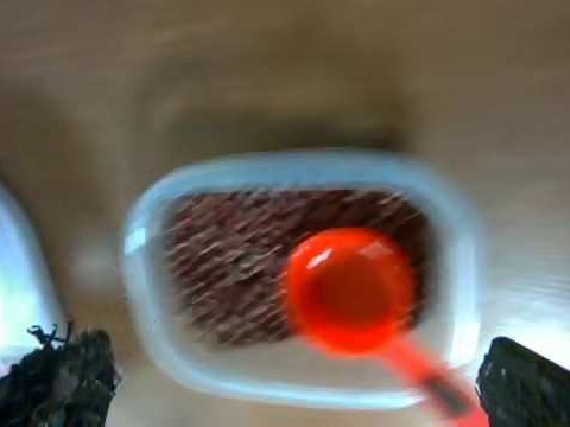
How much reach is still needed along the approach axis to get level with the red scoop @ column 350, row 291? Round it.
0.09 m

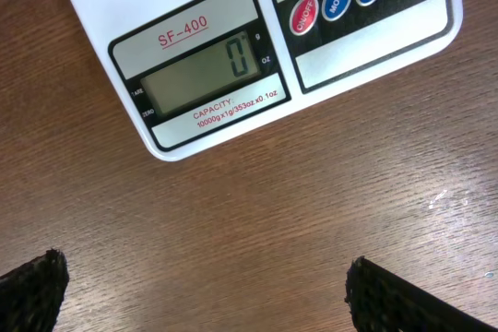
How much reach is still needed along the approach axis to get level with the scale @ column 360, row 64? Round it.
0.07 m

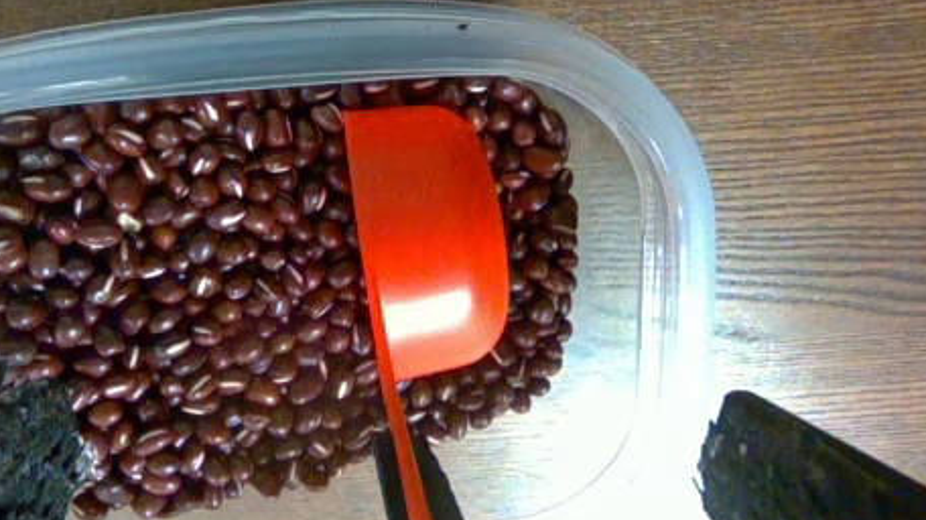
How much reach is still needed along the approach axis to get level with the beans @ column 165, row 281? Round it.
0.04 m

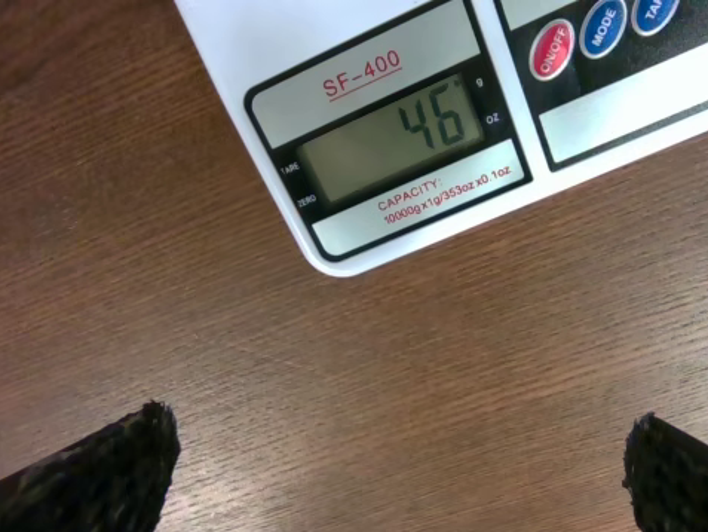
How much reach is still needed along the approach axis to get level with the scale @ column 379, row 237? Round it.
0.07 m

